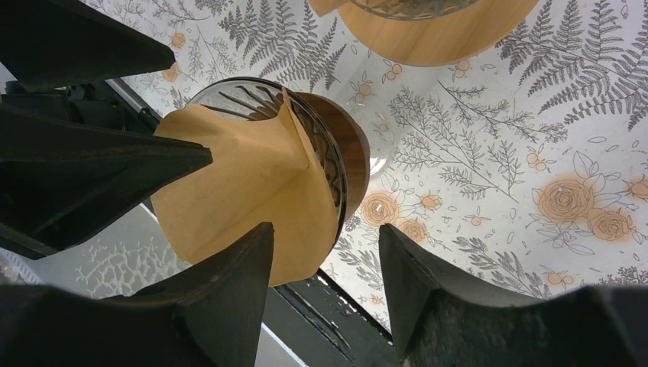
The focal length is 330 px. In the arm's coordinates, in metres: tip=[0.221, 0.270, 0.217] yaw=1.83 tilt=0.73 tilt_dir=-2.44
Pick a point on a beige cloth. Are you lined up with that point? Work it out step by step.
Beige cloth: at (262, 183)
Where the gripper would land if it went straight down: (325, 227)
Offset right in the picture ≈ -0.032 m
Offset up in the picture ≈ 0.018 m
Picture right, in the arm's axes = (cos(yaw), sin(yaw)) = (cos(1.83), sin(1.83)) = (-0.256, 0.967)
Picture up, in the arm's axes = (-sin(yaw), cos(yaw)) = (-0.967, -0.256)
Move = offset right * picture right + offset up * picture up = -0.032 * (-0.256, 0.967) + 0.018 * (-0.967, -0.256) = (-0.009, -0.036) m
Goal = tip + move = (0.221, 0.270) + (-0.009, -0.036) = (0.212, 0.234) m
Distance to move = sqrt((-0.009)^2 + (-0.036)^2) = 0.037 m
Lined up (within 0.02 m)? 0.037 >= 0.02, so no
